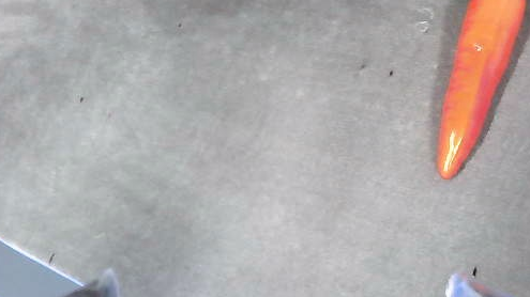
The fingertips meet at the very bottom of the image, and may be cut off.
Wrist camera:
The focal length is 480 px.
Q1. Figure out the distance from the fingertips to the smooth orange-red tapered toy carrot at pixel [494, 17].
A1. About 283 mm.

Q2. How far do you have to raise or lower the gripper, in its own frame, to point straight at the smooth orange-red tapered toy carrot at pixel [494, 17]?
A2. Up: 66 mm.

